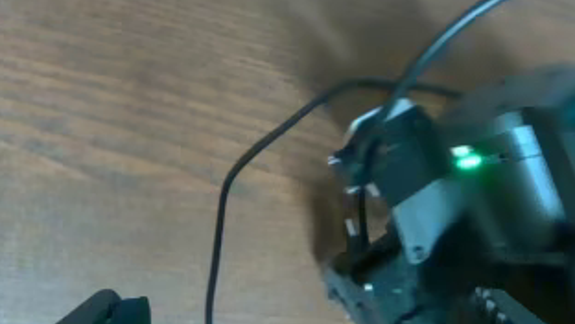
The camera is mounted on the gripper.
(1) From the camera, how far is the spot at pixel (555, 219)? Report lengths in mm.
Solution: Around 216 millimeters.
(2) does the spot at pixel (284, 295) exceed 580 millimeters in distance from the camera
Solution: No.
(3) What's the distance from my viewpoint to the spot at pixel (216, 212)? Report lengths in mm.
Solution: Around 408 millimeters.
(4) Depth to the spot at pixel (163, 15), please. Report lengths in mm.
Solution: Around 414 millimeters.
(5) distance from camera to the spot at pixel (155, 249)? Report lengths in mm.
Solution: Around 393 millimeters.
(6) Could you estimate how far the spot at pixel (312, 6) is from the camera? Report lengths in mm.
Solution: Around 453 millimeters.
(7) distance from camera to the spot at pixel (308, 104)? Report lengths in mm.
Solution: Around 440 millimeters.
